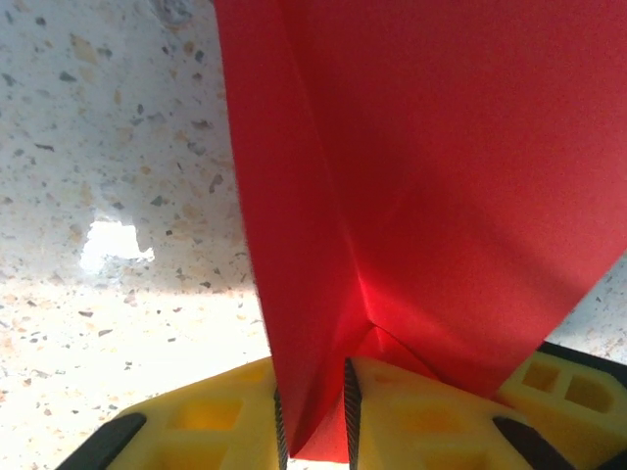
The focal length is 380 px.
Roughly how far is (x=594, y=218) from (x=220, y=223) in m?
0.079

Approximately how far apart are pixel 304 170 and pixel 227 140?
0.064 feet

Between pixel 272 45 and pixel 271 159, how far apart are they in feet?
0.073

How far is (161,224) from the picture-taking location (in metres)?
0.092

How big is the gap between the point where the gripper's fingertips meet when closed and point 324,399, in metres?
0.007

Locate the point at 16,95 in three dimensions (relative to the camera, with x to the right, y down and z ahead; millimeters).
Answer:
(-56, -26, 71)

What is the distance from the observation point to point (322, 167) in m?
0.087

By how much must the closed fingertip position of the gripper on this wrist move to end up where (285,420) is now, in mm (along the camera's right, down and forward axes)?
(-7, 5, -13)

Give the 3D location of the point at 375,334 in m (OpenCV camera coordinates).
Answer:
(0.019, 0.031, 0.118)

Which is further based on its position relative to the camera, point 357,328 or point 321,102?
point 357,328

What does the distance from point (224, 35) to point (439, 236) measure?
0.063 m

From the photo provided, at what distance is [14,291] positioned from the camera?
0.090 metres

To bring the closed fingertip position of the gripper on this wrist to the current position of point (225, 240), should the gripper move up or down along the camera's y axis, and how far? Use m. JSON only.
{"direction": "up", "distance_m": 0.033}

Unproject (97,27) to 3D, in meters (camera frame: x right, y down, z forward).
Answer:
(-0.040, -0.038, 0.070)

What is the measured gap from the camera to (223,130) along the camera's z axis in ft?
0.277

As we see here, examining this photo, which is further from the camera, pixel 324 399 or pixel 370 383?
pixel 324 399

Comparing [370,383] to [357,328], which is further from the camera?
[357,328]

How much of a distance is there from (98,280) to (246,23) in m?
0.070

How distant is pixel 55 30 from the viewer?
68 millimetres

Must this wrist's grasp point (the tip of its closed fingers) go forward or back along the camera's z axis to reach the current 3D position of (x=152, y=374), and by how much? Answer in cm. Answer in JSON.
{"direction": "forward", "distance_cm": 2.1}

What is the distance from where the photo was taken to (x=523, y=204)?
76 mm

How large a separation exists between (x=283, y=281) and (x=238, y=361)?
0.056 m

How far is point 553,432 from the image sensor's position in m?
0.094

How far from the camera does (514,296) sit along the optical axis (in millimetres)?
84

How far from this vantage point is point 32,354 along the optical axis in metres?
0.100
